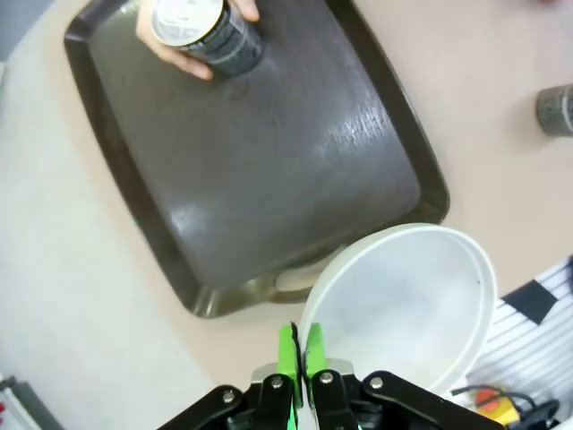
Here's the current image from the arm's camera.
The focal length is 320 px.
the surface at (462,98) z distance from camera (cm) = 27
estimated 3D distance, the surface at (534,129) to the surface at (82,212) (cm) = 52
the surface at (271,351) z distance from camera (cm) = 35
